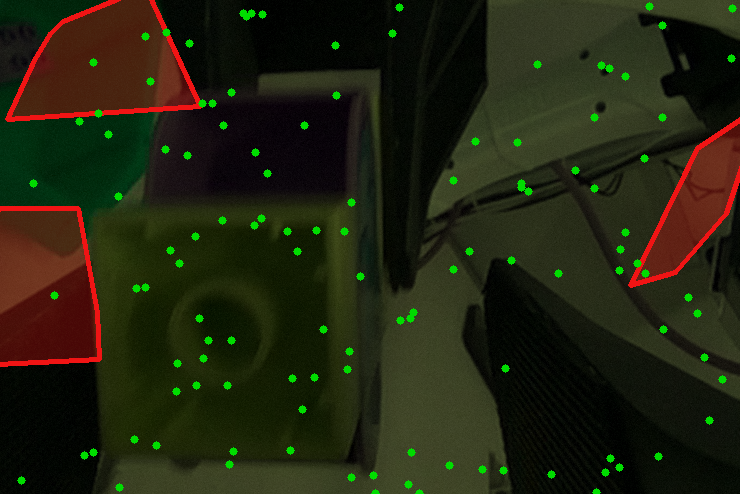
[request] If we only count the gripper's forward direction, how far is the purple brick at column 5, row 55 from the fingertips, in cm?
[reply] 26.3cm
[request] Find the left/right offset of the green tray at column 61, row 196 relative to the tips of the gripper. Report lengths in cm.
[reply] Left: 14.1cm
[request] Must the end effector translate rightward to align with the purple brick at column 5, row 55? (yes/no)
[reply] No
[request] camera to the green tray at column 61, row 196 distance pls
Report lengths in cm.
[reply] 44.4cm
